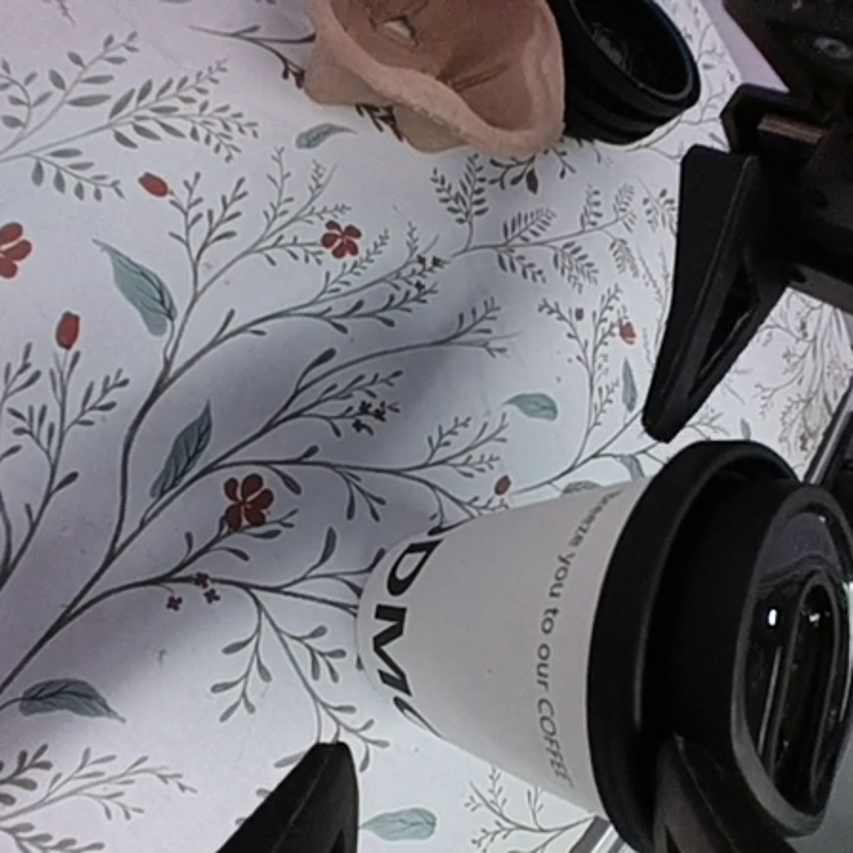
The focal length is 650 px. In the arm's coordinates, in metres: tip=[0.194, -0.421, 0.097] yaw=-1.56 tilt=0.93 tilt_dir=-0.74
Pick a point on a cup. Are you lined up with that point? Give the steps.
Cup: pixel (510, 637)
Going straight down, the gripper lands at: (274, 682)
Offset right in the picture ≈ 0.010 m
Offset up in the picture ≈ 0.021 m
Picture right, in the arm's axes = (cos(yaw), sin(yaw)) = (cos(-1.56), sin(-1.56)) = (0.011, -1.000)
Picture up, in the arm's axes = (-sin(yaw), cos(yaw)) = (1.000, 0.011)
Move = offset right * picture right + offset up * picture up = 0.010 * (0.011, -1.000) + 0.021 * (1.000, 0.011) = (0.021, -0.010) m
Goal = tip + move = (0.194, -0.421) + (0.021, -0.010) = (0.215, -0.431) m
Distance to move = sqrt(0.021^2 + (-0.010)^2) = 0.023 m
Lined up (within 0.02 m)? 0.023 >= 0.02, so no
